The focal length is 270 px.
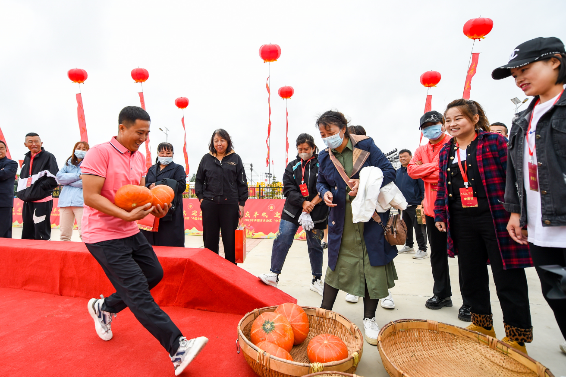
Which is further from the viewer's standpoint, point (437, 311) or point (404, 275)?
point (404, 275)

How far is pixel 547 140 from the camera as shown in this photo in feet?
4.36

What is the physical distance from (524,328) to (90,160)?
9.69ft

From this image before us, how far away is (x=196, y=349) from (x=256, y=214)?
18.7 feet

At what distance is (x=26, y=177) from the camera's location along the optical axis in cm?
401

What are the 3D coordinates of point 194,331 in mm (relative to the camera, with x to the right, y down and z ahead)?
(-679, 1094, 2035)

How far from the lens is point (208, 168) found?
131 inches

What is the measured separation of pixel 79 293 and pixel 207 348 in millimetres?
1688

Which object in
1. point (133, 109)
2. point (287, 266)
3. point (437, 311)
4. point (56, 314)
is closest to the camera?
point (133, 109)

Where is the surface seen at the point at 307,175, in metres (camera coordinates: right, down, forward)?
(0.29, -0.16, 3.14)

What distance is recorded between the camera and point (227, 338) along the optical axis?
77.1 inches

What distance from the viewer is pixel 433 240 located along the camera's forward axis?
2664mm

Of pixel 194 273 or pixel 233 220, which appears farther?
pixel 233 220

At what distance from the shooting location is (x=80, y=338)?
189cm

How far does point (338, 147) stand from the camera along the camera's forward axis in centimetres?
229

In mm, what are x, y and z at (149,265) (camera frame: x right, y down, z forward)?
(-921, 535, 1842)

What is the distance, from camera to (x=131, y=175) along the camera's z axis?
1.81m

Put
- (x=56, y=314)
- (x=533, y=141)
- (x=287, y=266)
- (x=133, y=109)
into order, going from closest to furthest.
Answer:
(x=533, y=141) < (x=133, y=109) < (x=56, y=314) < (x=287, y=266)

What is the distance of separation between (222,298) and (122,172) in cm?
132

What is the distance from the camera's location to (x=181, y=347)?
147 cm

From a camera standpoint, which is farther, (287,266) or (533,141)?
(287,266)

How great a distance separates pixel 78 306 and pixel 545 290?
349 centimetres

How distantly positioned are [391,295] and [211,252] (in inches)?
78.9
